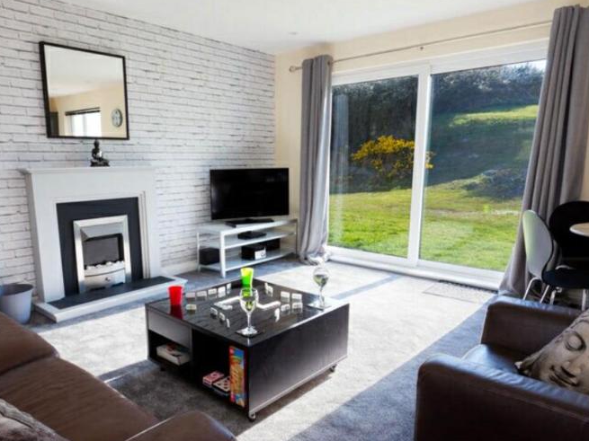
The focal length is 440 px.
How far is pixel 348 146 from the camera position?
5.23 meters

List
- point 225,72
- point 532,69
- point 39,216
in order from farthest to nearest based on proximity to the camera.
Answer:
point 225,72 > point 532,69 > point 39,216

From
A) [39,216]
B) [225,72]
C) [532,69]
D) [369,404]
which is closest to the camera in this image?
[369,404]

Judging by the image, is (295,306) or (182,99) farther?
(182,99)

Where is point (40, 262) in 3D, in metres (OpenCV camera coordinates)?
(-2.03, 0.33, 3.32)

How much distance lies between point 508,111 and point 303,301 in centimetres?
290

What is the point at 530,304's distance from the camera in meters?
1.98

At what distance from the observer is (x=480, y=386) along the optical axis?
127 cm

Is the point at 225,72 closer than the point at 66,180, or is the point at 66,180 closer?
the point at 66,180

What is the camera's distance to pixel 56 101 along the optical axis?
11.4 feet

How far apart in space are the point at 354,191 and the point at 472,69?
1677mm

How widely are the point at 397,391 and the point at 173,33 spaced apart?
3.79 metres

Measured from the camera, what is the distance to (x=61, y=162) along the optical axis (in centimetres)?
356

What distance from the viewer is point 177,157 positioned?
4485mm

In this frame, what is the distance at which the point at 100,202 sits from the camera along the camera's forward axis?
3703 millimetres

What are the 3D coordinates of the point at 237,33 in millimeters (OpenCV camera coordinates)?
(-592, -1896, 4549)

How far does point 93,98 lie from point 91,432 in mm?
3189

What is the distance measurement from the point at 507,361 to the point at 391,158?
3.34 meters

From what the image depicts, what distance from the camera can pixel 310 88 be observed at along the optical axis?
16.7 feet

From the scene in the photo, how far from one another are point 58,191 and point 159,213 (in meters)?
1.14

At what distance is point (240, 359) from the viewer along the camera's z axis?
1982 mm

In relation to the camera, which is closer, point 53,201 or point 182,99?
point 53,201

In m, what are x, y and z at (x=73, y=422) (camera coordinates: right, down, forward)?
(-0.69, 0.63, 1.28)
